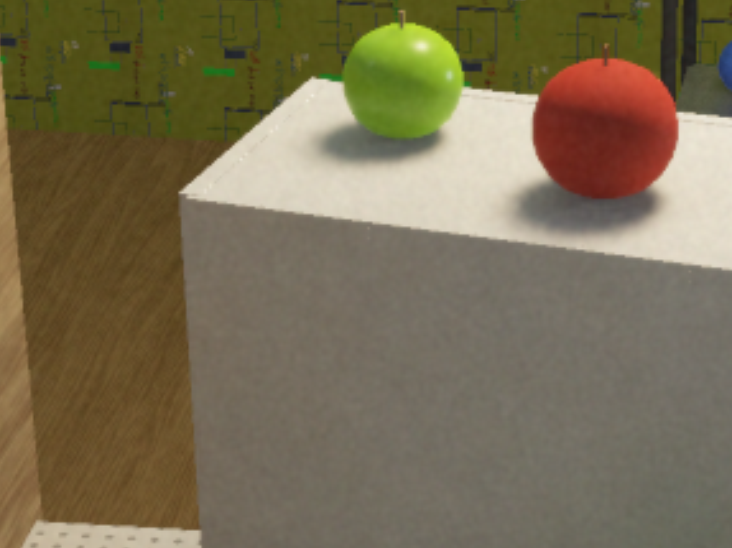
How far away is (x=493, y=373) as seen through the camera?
1.259 meters

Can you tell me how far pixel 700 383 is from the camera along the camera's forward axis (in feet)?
3.998

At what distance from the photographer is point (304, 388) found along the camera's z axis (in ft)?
4.280

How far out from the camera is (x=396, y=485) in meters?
1.308
